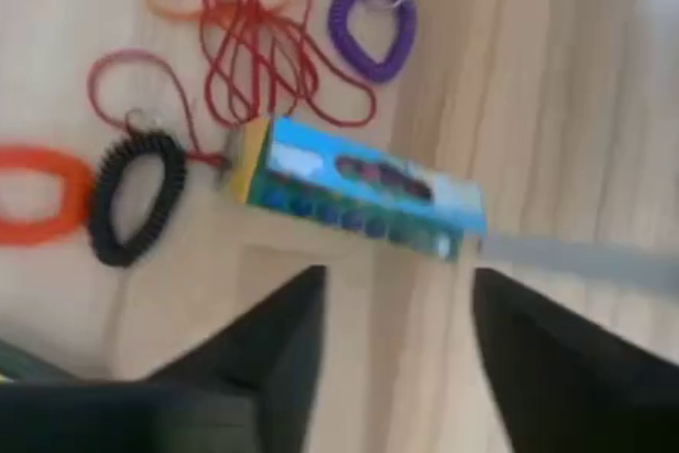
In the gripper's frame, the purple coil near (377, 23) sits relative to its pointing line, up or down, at 0.052 meters up.
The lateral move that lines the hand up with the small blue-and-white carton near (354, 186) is 0.013 meters to the left.
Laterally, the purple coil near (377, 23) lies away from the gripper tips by 0.003 meters to the left.
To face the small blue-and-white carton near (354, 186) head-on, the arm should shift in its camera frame up.
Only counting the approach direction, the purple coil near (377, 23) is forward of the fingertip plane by 0.172 meters.
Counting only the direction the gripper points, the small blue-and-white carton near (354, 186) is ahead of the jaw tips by 0.034 meters.
